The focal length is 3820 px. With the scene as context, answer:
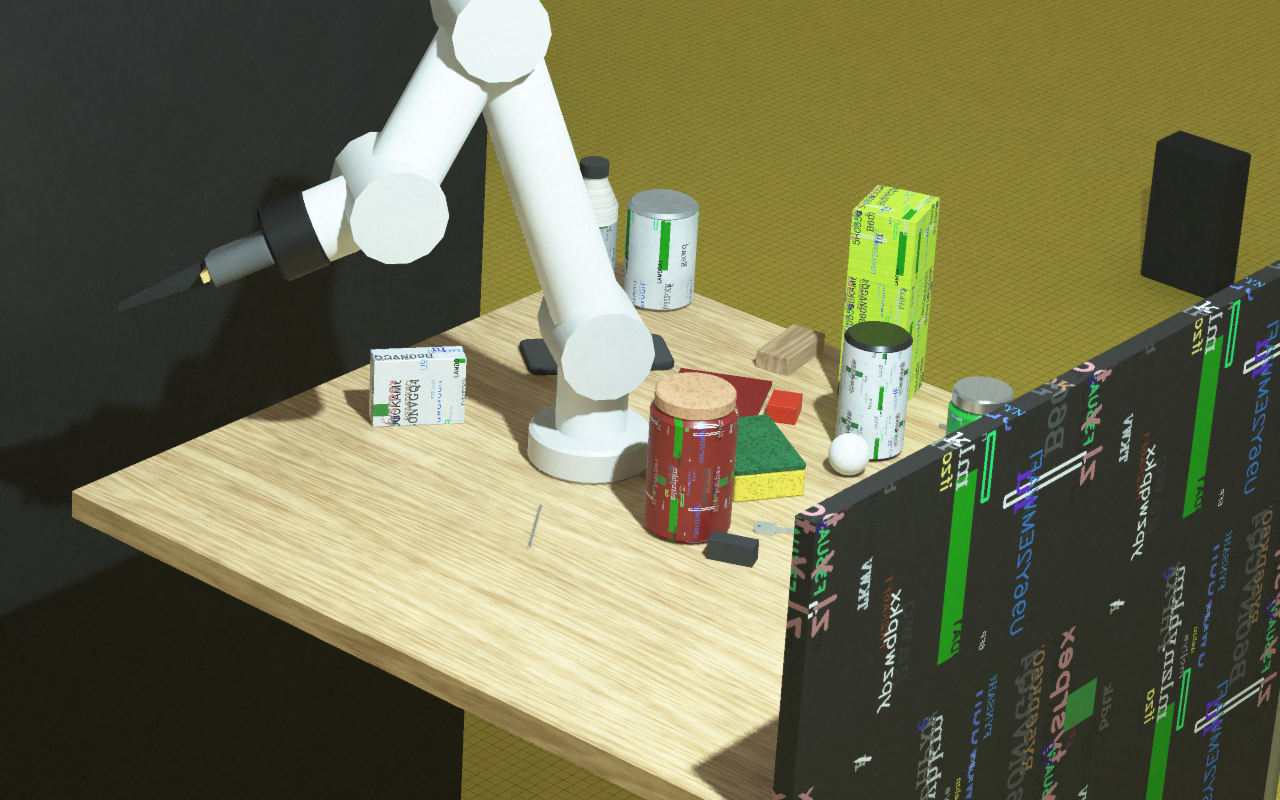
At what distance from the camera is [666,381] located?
3.471 metres

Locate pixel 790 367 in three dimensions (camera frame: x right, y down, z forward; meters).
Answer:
(0.151, -0.033, 3.821)

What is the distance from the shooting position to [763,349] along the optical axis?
383.2cm

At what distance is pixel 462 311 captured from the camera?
13.802ft

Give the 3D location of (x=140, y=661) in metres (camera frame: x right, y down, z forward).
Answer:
(-0.520, 0.272, 3.974)

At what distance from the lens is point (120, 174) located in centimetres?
371.5

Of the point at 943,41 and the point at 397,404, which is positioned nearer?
the point at 397,404

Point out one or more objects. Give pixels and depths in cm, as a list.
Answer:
- can [660,250]: 391.1 cm
- sponge [765,462]: 357.2 cm

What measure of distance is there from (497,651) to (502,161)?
0.466m

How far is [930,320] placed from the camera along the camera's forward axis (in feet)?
20.093

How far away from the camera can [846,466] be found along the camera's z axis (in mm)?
3613

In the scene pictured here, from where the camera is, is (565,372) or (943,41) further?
(943,41)

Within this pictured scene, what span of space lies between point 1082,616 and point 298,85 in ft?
3.467

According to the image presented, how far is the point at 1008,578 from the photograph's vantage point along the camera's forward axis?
317.7cm

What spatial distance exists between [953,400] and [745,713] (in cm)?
47.7

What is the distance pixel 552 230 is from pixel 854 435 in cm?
36.7

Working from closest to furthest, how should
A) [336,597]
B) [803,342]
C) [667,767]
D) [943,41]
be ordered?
[667,767]
[336,597]
[803,342]
[943,41]

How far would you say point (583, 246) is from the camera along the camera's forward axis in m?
3.499
